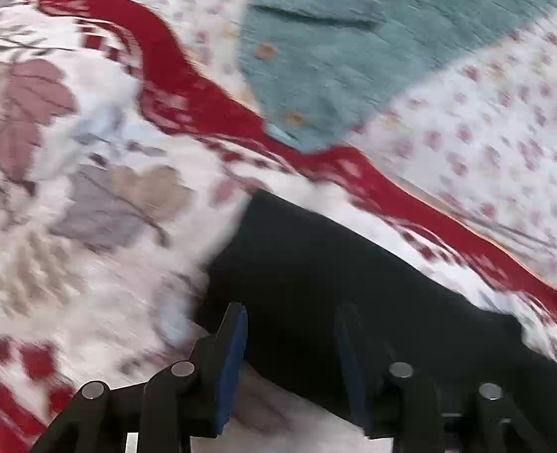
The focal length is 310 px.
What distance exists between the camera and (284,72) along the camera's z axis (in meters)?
0.400

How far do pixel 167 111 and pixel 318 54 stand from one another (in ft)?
0.725

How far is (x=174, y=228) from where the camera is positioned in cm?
23.9

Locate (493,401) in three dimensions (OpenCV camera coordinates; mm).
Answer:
(58, 47, 57)

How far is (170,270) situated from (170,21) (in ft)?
1.414

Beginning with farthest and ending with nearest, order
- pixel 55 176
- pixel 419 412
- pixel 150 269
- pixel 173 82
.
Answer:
pixel 173 82
pixel 55 176
pixel 150 269
pixel 419 412

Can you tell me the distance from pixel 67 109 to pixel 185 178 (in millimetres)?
153

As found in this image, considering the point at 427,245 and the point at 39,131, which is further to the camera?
the point at 427,245

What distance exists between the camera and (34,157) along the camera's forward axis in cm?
21.6

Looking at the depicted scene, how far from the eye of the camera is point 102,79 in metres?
0.274

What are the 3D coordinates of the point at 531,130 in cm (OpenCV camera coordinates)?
(45.3, -18.1, 39.0)

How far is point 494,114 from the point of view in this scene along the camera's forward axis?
391mm

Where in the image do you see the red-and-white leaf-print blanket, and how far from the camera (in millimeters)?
[45,140], 224 millimeters

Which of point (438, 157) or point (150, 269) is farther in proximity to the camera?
point (438, 157)

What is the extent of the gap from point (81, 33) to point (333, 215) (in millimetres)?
376

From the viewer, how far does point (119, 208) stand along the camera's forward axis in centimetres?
23.8

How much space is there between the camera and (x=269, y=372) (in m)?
0.169

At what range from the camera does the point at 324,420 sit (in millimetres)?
169
